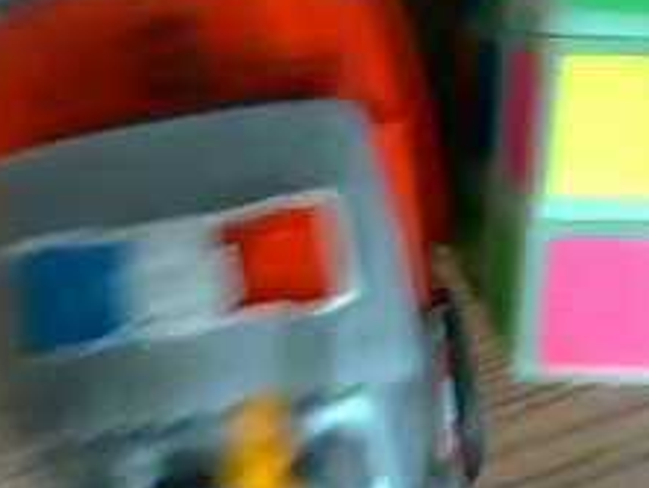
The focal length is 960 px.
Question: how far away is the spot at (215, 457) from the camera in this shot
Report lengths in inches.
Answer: 3.5in

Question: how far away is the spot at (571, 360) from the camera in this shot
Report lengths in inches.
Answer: 4.1in

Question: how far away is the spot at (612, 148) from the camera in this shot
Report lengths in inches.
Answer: 3.9in

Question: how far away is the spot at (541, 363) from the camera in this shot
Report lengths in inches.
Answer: 4.1in

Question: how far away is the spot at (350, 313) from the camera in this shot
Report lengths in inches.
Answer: 3.5in

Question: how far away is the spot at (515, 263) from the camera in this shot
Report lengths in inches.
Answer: 4.2in

